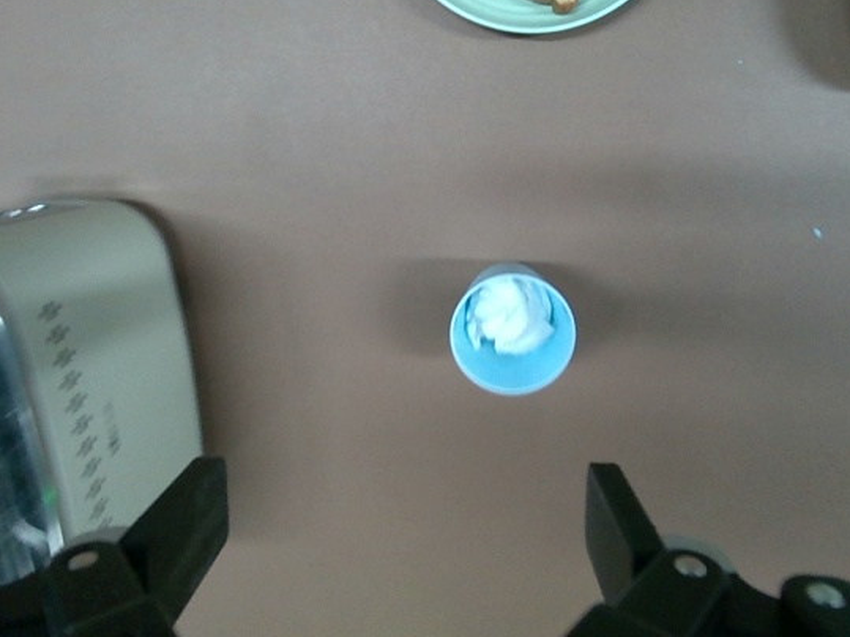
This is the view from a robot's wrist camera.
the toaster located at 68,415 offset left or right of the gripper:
left by 19.4 cm
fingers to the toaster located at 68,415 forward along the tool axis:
16.1 cm
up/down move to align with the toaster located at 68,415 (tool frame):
down by 3.3 cm
